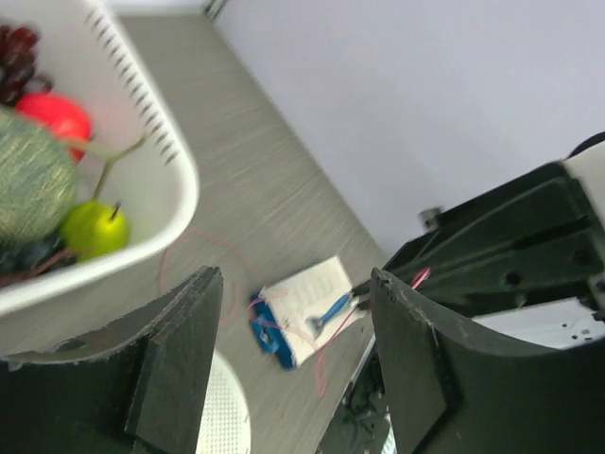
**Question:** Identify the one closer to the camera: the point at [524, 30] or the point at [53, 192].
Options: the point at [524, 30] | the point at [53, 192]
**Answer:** the point at [53, 192]

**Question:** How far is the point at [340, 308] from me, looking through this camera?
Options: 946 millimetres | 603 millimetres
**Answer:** 603 millimetres

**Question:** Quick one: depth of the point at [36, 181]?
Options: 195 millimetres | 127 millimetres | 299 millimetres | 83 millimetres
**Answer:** 299 millimetres

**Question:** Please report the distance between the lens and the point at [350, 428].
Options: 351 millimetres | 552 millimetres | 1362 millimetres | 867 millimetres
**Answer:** 552 millimetres

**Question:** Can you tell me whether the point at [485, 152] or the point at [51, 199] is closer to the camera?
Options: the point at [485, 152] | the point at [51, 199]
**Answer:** the point at [51, 199]

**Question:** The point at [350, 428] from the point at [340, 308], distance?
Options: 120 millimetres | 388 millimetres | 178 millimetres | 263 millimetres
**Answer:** 178 millimetres

